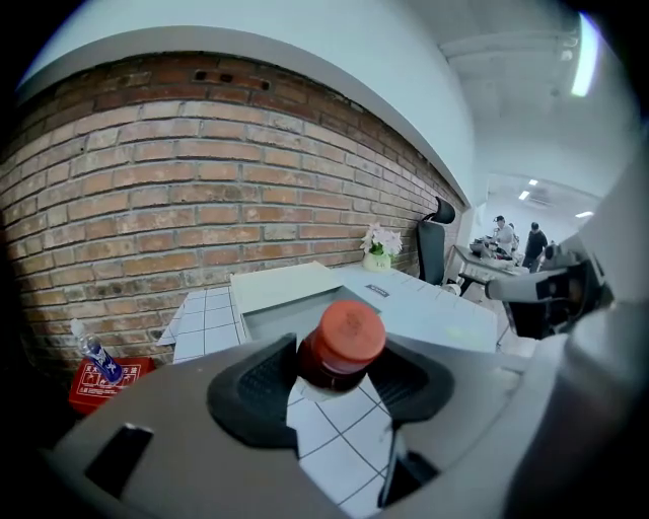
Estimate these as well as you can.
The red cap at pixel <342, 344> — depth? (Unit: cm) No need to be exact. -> 5
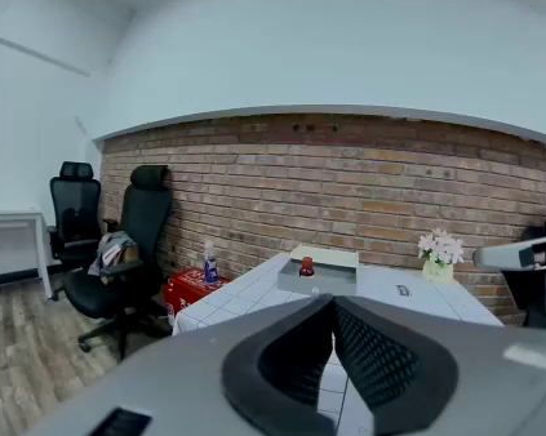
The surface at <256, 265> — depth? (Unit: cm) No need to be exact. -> 106
